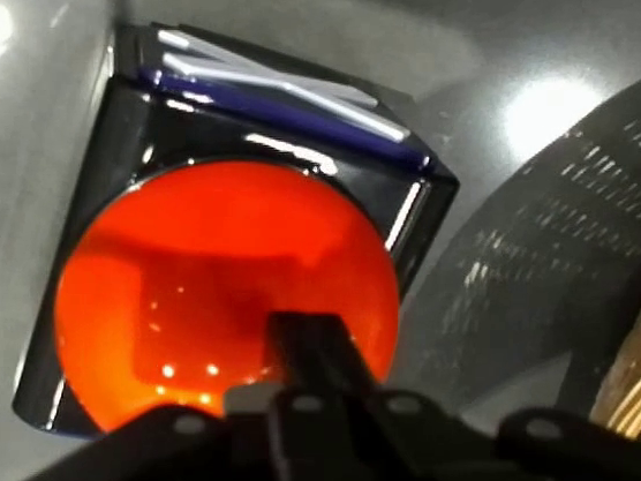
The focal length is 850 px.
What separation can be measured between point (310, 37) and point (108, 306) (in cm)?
12.9

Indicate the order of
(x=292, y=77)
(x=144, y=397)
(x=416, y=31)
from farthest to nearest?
(x=416, y=31)
(x=292, y=77)
(x=144, y=397)

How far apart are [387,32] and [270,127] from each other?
0.289ft

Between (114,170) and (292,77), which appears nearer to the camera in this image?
(114,170)

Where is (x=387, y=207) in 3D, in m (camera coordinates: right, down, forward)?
(0.017, -0.008, 0.226)

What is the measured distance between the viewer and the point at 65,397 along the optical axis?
23.8 centimetres

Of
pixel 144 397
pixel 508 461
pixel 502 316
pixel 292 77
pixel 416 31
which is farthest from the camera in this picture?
pixel 502 316

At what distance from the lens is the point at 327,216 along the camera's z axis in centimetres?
20.1

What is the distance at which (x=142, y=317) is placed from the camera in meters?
0.190

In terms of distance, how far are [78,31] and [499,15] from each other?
0.135 metres

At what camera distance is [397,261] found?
232 mm

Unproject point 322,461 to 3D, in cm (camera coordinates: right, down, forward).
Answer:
(0.0, 2.8, 10.6)

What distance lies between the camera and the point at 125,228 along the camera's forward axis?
0.626 feet

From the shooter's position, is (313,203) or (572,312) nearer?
(313,203)

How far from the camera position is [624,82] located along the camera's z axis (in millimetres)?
309

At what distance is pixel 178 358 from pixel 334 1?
5.51 inches

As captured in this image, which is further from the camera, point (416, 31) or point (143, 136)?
point (416, 31)

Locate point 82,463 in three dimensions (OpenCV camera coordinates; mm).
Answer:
(-31, 29, 106)

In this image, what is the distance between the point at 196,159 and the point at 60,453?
0.174m

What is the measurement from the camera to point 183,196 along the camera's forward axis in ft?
0.633

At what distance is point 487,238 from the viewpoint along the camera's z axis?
324 millimetres

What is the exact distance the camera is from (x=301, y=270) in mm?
197

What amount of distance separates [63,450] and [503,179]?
19.6 centimetres
